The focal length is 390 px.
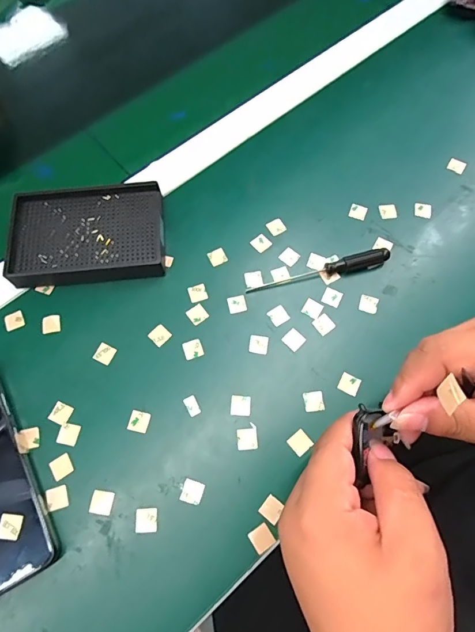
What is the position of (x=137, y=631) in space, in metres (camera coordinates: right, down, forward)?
(-0.068, 0.214, 0.262)

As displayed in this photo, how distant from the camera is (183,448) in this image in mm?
305

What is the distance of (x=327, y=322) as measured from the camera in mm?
341

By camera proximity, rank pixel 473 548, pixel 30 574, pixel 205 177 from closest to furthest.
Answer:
pixel 473 548 → pixel 30 574 → pixel 205 177

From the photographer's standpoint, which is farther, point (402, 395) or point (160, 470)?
point (160, 470)

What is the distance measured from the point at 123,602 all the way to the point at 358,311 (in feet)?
0.938

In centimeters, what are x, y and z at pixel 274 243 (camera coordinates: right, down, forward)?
(3.5, -7.0, 37.0)

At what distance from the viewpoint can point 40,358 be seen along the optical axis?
33.1 centimetres

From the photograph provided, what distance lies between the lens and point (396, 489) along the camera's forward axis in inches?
8.00

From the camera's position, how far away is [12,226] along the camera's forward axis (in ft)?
1.177

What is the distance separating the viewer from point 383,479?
212mm

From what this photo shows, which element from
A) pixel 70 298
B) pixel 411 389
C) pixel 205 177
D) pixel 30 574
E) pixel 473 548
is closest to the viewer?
pixel 411 389

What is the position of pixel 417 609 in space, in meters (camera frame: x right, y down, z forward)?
(0.079, 0.129, 0.171)

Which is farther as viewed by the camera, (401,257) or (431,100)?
(431,100)

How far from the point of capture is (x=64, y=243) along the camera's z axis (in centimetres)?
35.6

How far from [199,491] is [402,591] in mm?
159

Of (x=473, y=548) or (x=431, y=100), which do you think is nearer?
(x=473, y=548)

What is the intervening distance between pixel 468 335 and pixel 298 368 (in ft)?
0.469

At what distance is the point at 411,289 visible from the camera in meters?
0.353

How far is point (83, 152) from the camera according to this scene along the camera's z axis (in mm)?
416

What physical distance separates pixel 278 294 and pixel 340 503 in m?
0.192

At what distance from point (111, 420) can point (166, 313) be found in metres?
0.100

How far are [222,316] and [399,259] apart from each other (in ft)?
0.571
